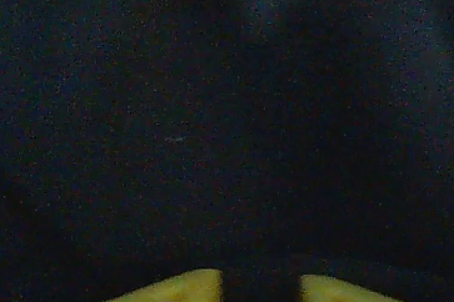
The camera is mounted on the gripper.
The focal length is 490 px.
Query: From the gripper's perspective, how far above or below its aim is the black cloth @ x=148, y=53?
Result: Up: 3.9 cm
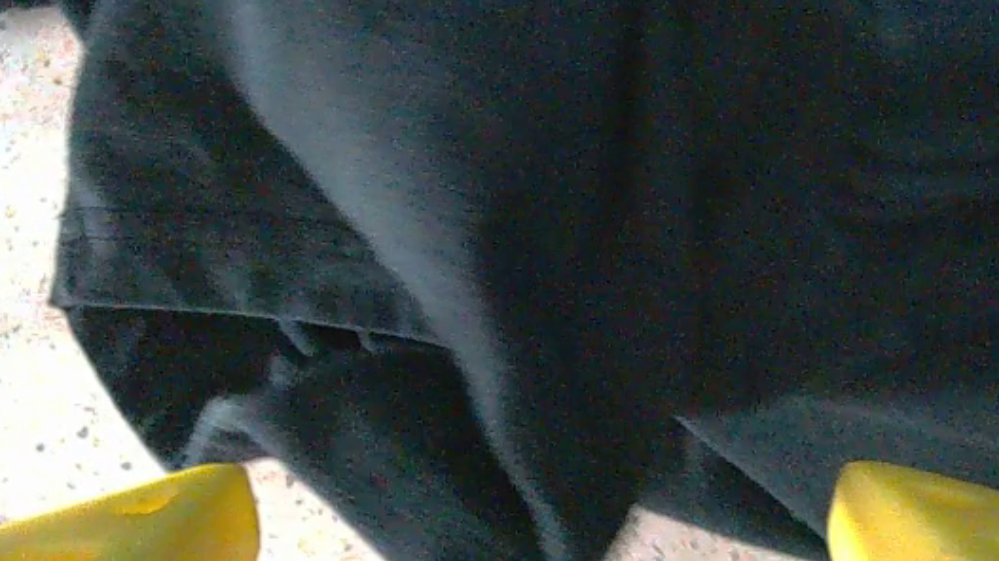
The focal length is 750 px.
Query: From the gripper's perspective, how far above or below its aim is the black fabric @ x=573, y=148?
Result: Up: 3.4 cm
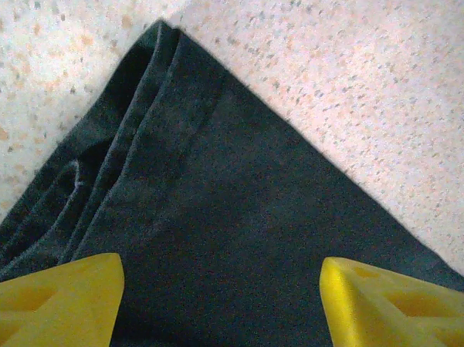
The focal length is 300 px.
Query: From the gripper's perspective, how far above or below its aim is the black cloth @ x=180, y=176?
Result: Up: 0.4 cm
